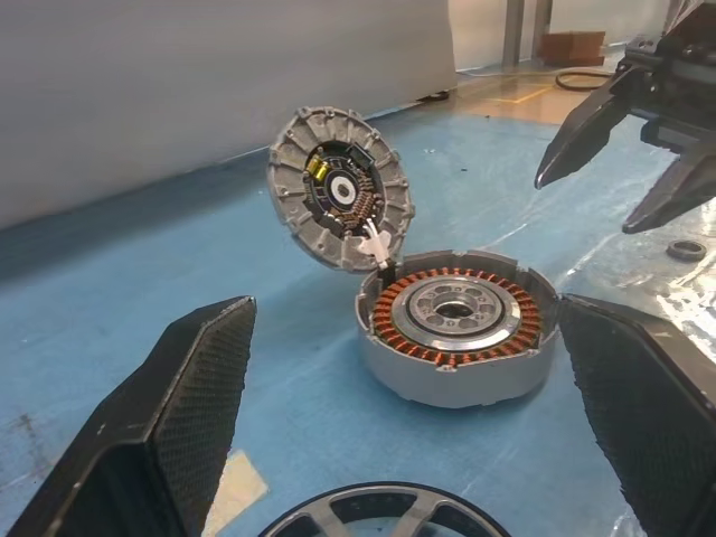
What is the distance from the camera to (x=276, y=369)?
23.3cm

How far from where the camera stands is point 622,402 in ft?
0.250

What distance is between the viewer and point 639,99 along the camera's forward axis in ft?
0.704

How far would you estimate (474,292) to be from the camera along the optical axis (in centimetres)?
22.1

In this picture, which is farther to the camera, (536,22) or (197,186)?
(536,22)

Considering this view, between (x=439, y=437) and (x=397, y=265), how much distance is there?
94mm

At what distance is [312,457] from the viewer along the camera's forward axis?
0.184m

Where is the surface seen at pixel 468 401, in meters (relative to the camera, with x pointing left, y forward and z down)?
(-0.045, 0.183, 0.054)

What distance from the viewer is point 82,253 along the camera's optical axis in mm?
390

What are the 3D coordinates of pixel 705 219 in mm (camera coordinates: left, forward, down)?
(-260, 324, -41)

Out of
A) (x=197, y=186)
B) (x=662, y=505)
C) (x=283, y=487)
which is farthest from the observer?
(x=197, y=186)

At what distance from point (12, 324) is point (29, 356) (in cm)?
5.2

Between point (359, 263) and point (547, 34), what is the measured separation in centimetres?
105.1

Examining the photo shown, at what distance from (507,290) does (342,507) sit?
12.8cm

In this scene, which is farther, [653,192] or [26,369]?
[26,369]

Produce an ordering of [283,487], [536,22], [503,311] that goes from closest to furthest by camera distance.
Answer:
[283,487], [503,311], [536,22]

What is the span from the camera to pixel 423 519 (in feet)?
0.442

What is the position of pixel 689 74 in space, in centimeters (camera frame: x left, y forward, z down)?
(-14.5, 18.9, -8.9)

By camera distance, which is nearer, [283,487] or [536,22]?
[283,487]

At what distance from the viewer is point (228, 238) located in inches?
15.08

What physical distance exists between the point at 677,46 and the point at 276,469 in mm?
256

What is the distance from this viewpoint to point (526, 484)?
0.537 feet

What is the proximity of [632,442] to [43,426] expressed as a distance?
0.258m
